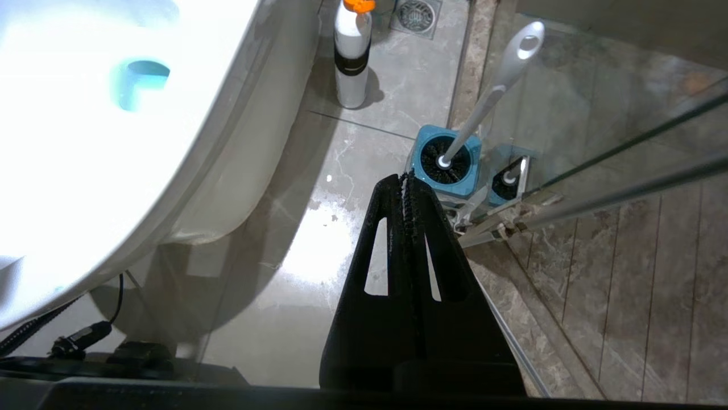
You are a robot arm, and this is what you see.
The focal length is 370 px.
Find which of the point at (x=664, y=30) and the point at (x=530, y=190) lies farther from the camera.
A: the point at (x=530, y=190) B: the point at (x=664, y=30)

B: the point at (x=664, y=30)

Pick the nearer of the point at (x=625, y=32) and the point at (x=530, y=33).
A: the point at (x=530, y=33) B: the point at (x=625, y=32)

A: the point at (x=530, y=33)

Compute the depth of the point at (x=364, y=148) in camera coordinates.
A: 50.1 cm B: 74.1 cm

B: 74.1 cm

I'd like to know which is nearer the camera: the point at (x=118, y=363) or the point at (x=351, y=221).
A: the point at (x=118, y=363) B: the point at (x=351, y=221)

A: the point at (x=118, y=363)

Can you estimate how far the point at (x=351, y=221) is from the point at (x=530, y=33)?
A: 23.2 cm B: 48.2 cm C: 11.2 cm D: 5.4 cm

B: 48.2 cm

Please give distance of the point at (x=530, y=190) from the point at (x=364, y=148).
A: 63.1 cm B: 42.9 cm

B: 42.9 cm

How far is the point at (x=625, y=32) located from the point at (x=118, y=363)?
A: 450.9 cm B: 57.0 cm C: 226.2 cm D: 113.5 cm

D: 113.5 cm

